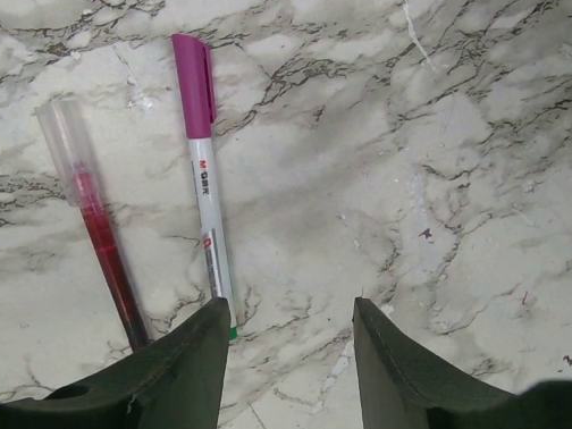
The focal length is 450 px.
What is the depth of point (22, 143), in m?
0.190
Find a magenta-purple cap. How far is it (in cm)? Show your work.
Pixel: (193, 65)
Edges: (189, 35), (205, 137)
Apparent span = √((205 - 189)² + (137 - 35)²) = 103 px
Physical span ≈ 4.1 cm
Distance = focal length · physical span / apparent span = 450 · 4.1 / 103 = 17.9 cm
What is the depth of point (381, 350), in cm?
9.7
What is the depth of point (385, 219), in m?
0.230
